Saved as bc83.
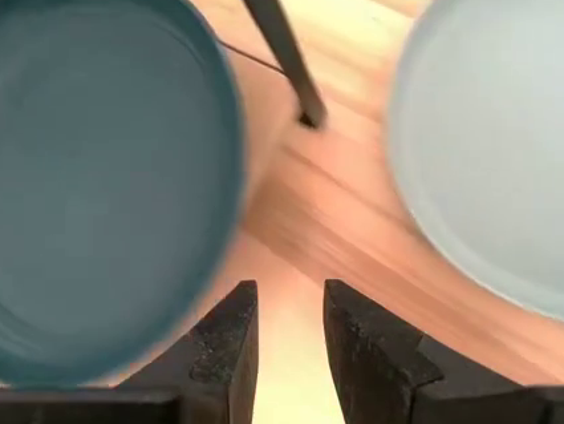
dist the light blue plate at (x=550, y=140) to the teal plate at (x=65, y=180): 0.239 m.
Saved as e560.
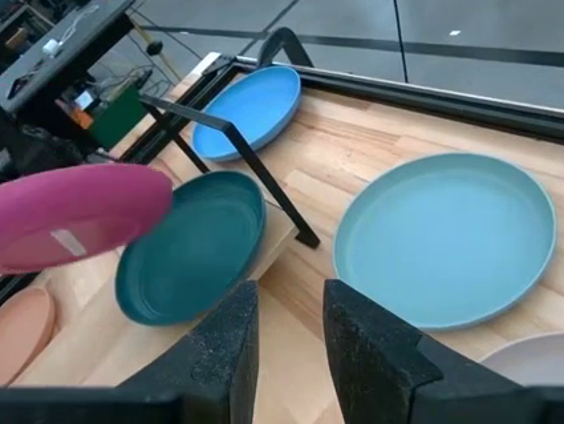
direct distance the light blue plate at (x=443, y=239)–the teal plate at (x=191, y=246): 0.267 m.
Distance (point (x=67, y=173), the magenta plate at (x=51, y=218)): 0.033 m.
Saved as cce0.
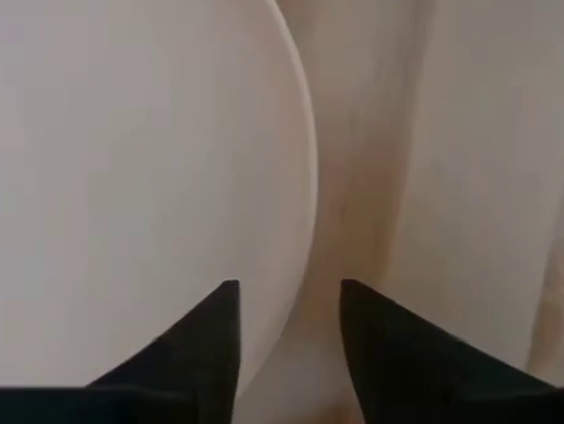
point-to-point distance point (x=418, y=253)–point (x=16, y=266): 0.115 m.
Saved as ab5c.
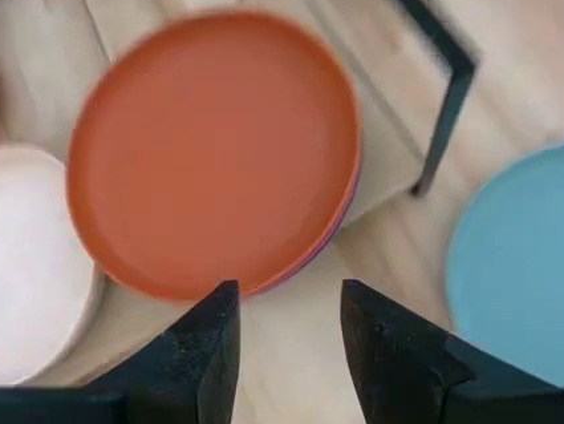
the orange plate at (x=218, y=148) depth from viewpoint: 0.293 m.
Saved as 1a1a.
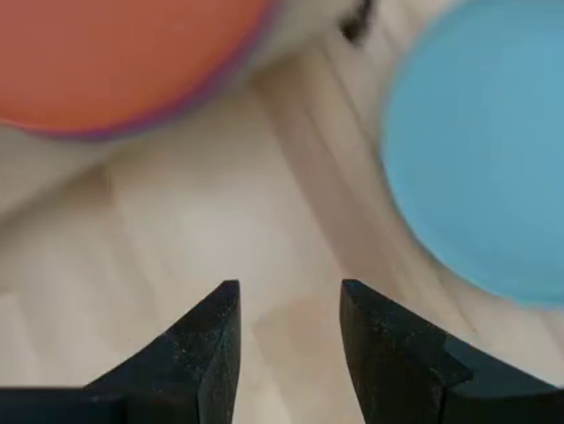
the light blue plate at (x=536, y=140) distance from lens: 0.268 m.
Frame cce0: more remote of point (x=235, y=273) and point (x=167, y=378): Point (x=235, y=273).
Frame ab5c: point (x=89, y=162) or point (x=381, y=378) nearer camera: Point (x=381, y=378).
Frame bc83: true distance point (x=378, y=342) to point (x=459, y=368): 0.014 m.
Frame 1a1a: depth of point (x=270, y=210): 0.273 m.
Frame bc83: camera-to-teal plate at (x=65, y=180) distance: 0.203 m.
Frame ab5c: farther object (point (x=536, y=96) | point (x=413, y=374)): Point (x=536, y=96).
